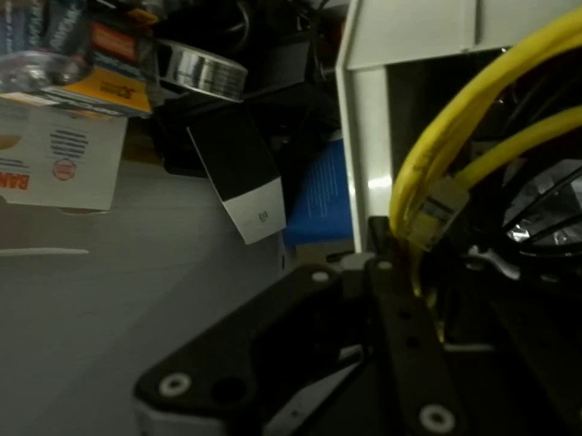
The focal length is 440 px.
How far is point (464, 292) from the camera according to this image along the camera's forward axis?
111 millimetres

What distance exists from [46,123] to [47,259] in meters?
0.115

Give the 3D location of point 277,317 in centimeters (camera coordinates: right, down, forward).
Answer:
(-0.3, 2.2, 10.1)

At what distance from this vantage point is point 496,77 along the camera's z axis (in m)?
0.118

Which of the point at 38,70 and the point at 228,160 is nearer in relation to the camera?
the point at 38,70

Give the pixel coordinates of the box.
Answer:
(368,139)

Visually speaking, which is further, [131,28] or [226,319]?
[131,28]

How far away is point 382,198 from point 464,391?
0.127 meters

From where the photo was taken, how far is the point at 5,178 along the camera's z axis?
279mm

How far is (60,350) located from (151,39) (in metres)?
0.252

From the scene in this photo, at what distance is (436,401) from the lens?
68 millimetres

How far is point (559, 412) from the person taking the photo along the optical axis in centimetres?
6.7

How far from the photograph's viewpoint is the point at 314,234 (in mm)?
431

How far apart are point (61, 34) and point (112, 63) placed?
0.086 feet

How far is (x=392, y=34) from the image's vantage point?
0.563 ft

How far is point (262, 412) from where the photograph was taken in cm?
8.7

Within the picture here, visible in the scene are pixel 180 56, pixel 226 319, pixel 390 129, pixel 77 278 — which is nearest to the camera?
pixel 226 319

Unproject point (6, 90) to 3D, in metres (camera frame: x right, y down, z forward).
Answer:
(-0.152, -0.069, 0.253)
